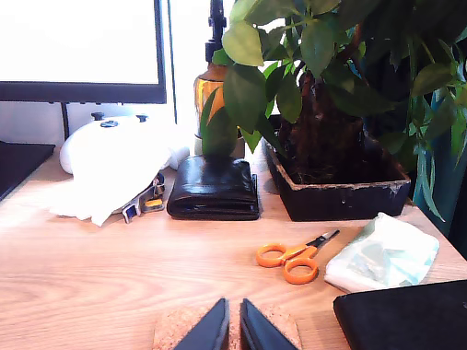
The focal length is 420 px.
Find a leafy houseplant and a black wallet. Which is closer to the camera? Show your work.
Leafy houseplant: at (371, 51), depth ≈ 36.6 cm
Black wallet: at (214, 188), depth ≈ 43.7 cm
Depths: 36.6 < 43.7
Closer: leafy houseplant
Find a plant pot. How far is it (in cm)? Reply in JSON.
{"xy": [308, 202], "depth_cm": 41.4}
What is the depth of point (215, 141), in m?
0.494
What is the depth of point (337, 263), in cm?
33.1
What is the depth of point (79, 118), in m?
0.595
